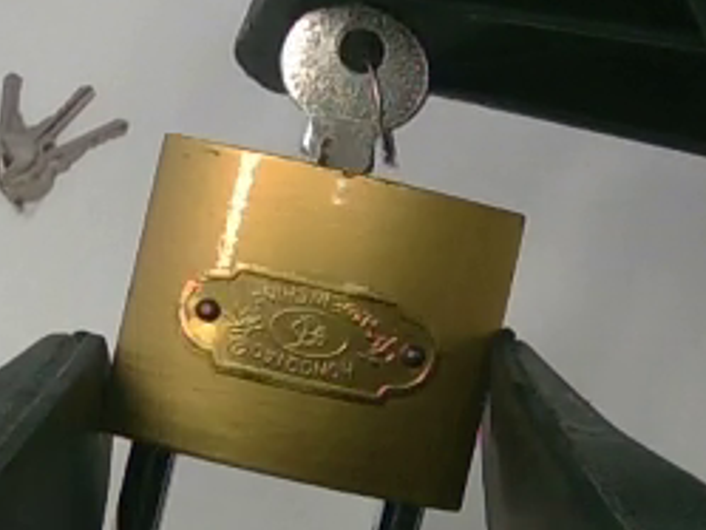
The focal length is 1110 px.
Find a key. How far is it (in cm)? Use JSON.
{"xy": [347, 83], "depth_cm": 14.6}
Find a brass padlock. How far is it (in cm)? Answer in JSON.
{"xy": [318, 313], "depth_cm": 13.5}
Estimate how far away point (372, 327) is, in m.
0.136
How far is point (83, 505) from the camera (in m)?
0.132
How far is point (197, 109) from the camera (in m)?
0.352
